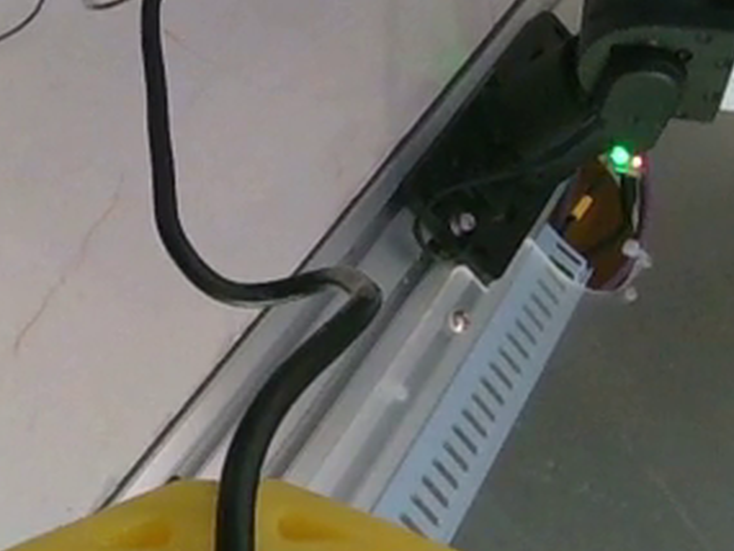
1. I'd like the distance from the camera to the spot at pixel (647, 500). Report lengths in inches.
Somewhere near 22 inches.
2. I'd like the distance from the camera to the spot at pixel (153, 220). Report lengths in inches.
Somewhere near 17 inches.
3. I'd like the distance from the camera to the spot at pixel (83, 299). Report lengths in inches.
Somewhere near 16 inches.
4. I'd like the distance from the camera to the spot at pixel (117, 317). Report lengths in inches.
Somewhere near 16 inches.
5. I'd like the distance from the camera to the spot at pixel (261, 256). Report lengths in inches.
Somewhere near 18 inches.
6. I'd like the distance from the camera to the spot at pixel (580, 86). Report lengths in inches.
Somewhere near 20 inches.
